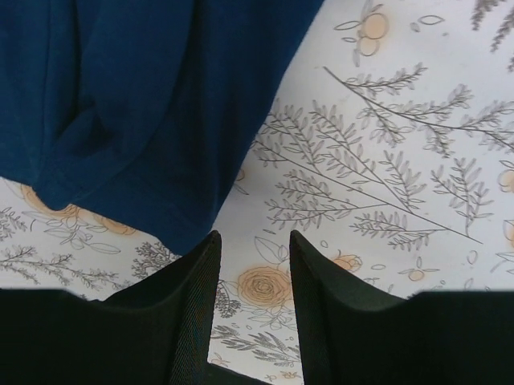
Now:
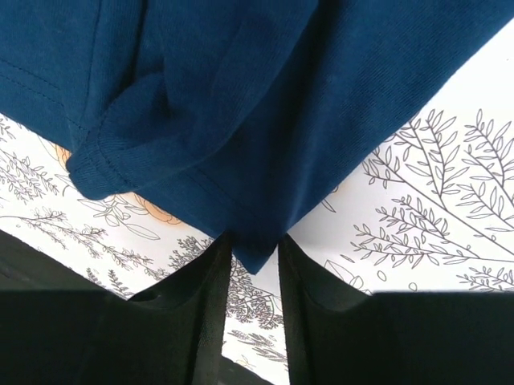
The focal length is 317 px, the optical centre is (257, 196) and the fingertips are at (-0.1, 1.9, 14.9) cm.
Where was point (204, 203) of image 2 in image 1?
[148, 207]
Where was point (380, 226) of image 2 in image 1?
[283, 198]
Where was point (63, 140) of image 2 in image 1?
[27, 176]
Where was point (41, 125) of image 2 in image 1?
[6, 168]
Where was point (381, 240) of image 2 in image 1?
[288, 209]
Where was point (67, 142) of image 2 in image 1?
[30, 176]
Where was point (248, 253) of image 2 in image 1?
[185, 243]
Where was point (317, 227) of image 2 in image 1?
[239, 210]
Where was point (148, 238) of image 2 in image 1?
[110, 253]
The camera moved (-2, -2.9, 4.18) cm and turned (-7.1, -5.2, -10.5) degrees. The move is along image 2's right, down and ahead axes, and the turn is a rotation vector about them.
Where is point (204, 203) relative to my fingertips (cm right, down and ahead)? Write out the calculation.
In image 1: (148, 207)
Lens distortion: small
Without the rotation = (148, 207) rotated by (7.1, 5.2, 10.5) degrees = (182, 151)
Shift in y = 151 - 203 = -52 px
Pixels from centre = 151 - 196 = -45 px
Depth = (focal length · move down - pixels from centre · move ahead) / shift = (317 · (-2.9) - (-45) · 4.18) / (-52) = (-919.3 - (-188.1)) / (-52) = -731.2 / (-52) = 14.1 cm
Right of the camera = (x - centre x) · depth / focal length = (204 - 257) · 14.1 / 317 = -2.4 cm
Down from the camera = (y - centre y) · depth / focal length = (203 - 196) · 14.1 / 317 = 0.3 cm
From the fingertips = (right, down, depth) - fingertips = (-2.4, 0.3, 14.1) - (-0.1, 1.9, 14.9) = (-2.3, -1.6, -0.8) cm
Is that point where the fingertips would close? maybe
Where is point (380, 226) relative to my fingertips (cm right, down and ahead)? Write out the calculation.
In image 1: (283, 198)
Lens distortion: small
Without the rotation = (283, 198) rotated by (7.1, 5.2, 10.5) degrees = (315, 166)
Shift in x = 315 - 380 = -65 px
Pixels from centre = 315 - 257 = 58 px
Depth = (focal length · move right - pixels from centre · move ahead) / shift = (317 · (-2) - 58 · 4.18) / (-65) = (-634 - 242.44) / (-65) = -876.44 / (-65) = 13.5 cm
Right of the camera = (x - centre x) · depth / focal length = (380 - 257) · 13.5 / 317 = 5.2 cm
Down from the camera = (y - centre y) · depth / focal length = (226 - 196) · 13.5 / 317 = 1.3 cm
From the fingertips = (right, down, depth) - fingertips = (5.2, 1.3, 13.5) - (-0.1, 1.9, 14.9) = (5.3, -0.6, -1.4) cm
Is that point where the fingertips would close? no
